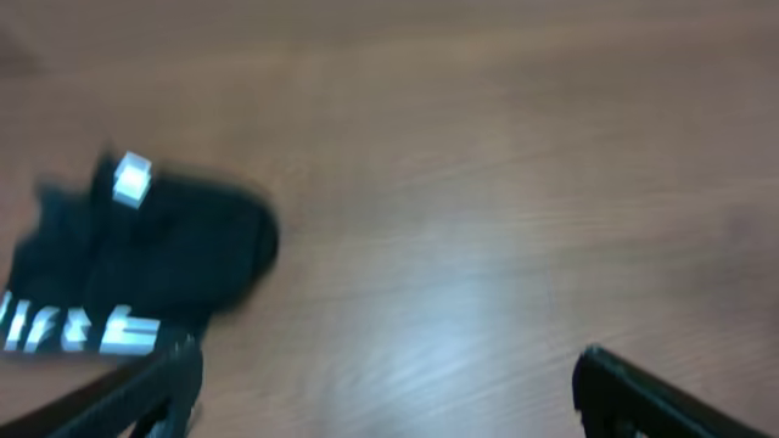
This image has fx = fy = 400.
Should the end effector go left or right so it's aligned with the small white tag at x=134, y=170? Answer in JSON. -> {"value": "left"}
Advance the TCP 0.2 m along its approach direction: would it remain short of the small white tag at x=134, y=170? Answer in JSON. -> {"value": true}
